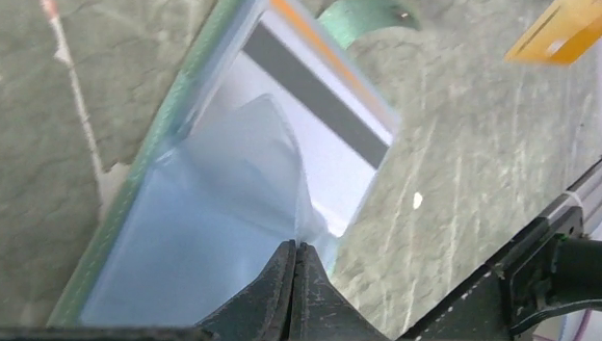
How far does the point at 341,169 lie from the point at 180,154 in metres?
0.077

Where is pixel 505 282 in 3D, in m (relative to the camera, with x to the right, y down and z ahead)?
(0.162, 0.088, 0.341)

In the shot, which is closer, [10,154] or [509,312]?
[10,154]

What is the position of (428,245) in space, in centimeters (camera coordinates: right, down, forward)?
(8.0, 4.7, 27.6)

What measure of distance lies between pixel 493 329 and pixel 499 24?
0.236 meters

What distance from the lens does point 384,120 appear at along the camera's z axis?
240 mm

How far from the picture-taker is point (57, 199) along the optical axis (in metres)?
0.136

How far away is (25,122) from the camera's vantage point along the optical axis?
13.1cm

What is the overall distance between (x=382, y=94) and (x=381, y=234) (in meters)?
0.076

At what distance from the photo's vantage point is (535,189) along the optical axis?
1.321 ft

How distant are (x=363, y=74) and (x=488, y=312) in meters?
0.218

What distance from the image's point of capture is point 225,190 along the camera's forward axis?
0.526ft

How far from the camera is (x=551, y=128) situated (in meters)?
0.430

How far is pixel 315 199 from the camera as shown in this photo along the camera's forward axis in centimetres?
19.1

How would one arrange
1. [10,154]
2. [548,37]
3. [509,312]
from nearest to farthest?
[10,154] < [548,37] < [509,312]

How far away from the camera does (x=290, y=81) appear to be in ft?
0.600

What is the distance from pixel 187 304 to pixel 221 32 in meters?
0.101

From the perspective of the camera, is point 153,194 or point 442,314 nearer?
point 153,194

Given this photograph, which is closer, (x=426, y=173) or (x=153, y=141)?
(x=153, y=141)

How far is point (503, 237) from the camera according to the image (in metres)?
0.353

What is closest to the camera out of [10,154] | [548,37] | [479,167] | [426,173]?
[10,154]

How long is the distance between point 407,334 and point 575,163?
1.133 ft

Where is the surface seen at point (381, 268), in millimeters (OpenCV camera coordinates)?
(44, 54, 243)
